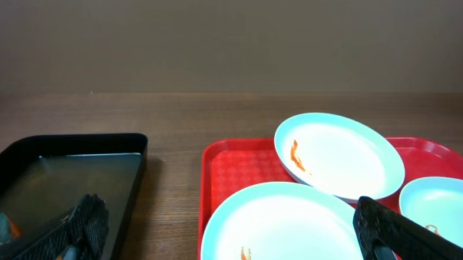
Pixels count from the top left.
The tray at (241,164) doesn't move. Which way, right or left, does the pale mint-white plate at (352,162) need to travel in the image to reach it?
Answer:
Left
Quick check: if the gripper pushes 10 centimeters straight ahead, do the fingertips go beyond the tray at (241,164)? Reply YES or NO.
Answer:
NO
